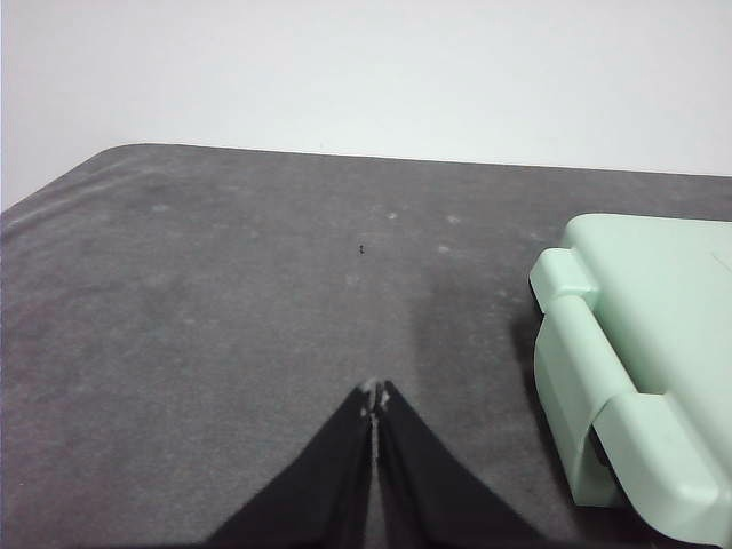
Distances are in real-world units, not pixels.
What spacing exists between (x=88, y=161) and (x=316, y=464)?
66.5 centimetres

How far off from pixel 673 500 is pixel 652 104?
2.063 ft

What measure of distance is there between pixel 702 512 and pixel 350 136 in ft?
1.969

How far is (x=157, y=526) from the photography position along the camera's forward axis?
23.1 cm

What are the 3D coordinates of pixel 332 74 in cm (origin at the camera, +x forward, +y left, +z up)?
(65.1, 5.3, 25.0)

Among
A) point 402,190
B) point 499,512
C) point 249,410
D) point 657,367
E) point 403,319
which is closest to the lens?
point 499,512

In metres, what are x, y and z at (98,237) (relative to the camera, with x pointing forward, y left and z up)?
(0.463, 0.244, 0.034)

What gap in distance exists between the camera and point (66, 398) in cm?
29.4

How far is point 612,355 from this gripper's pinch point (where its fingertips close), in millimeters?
154

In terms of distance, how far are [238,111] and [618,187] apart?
19.19 inches

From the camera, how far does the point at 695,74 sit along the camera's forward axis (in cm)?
64.6

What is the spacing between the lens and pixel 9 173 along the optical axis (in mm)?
722

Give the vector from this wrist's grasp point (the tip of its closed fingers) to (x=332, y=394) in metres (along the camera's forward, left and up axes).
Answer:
(0.184, 0.026, -0.041)

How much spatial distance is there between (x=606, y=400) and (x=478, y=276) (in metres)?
0.232

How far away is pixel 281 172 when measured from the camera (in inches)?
25.00

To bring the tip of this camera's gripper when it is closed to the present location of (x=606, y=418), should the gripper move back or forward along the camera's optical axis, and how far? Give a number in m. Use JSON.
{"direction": "forward", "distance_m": 0.084}

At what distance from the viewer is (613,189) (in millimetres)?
637

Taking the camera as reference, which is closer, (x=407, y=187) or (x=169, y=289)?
(x=169, y=289)

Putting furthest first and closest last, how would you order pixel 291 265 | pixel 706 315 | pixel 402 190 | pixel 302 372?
pixel 402 190
pixel 291 265
pixel 302 372
pixel 706 315

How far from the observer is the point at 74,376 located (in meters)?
0.309

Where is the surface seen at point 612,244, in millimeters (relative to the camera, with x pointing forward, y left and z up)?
(301, -137, 18)

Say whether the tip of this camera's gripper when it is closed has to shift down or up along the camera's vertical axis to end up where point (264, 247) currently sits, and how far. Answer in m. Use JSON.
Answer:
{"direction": "up", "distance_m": 0.054}

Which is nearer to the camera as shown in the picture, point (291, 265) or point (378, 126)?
point (291, 265)

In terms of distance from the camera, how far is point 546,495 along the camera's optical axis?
253mm

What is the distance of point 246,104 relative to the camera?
2.197 ft

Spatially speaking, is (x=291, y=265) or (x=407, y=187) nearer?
(x=291, y=265)

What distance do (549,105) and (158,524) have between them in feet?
2.073
